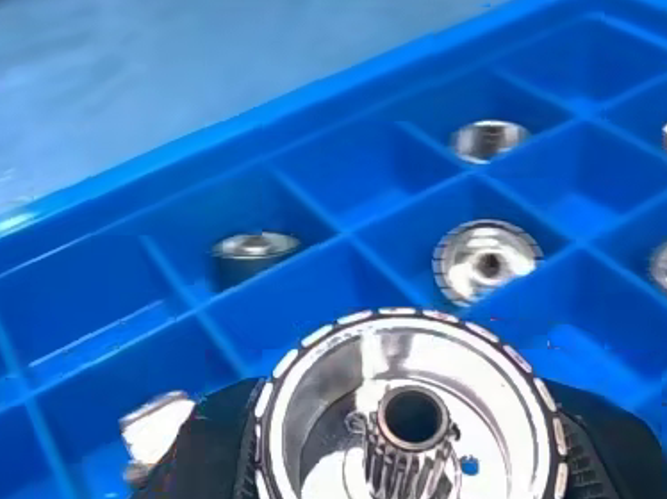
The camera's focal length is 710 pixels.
Q: Can you estimate how far the spot at (336, 403) is from the spot at (457, 155)?
[1] 7.9 in
[2] 48.2 in
[3] 26.4 in
[4] 14.5 in
A: 1
Q: Which is the more distant of the spot at (457, 155) and the spot at (444, 359)?
[1] the spot at (444, 359)
[2] the spot at (457, 155)
A: 2
Q: Please report the distance between the lens and the spot at (617, 350).
[1] 4.8 in
[2] 8.7 in
A: 2
Q: How long would a straight line from the spot at (444, 359) to the spot at (263, 220) be?
[1] 14.9 in
[2] 7.1 in
A: 2
Q: the spot at (263, 220) or the spot at (336, 403) nearer to camera
[1] the spot at (336, 403)
[2] the spot at (263, 220)
A: 1
Q: What depth does the camera see the spot at (143, 264) at?
[1] 14.7 in
[2] 22.7 in
[3] 34.9 in
[4] 9.6 in
A: 4
Q: How far is the spot at (439, 344) from where the picture was taken?
[1] 6.1 in
[2] 10.8 in
[3] 19.0 in
[4] 3.5 in
A: 4
